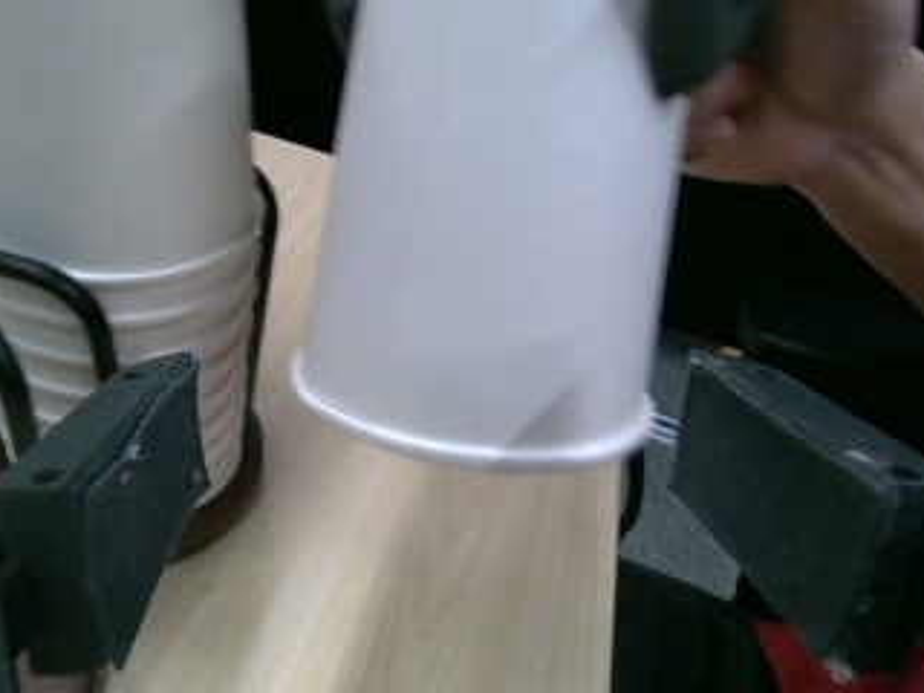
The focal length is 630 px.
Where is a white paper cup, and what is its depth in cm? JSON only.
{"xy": [474, 359], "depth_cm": 11.2}
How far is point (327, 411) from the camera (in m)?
0.123
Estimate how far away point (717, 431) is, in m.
0.088
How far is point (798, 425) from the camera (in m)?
0.074
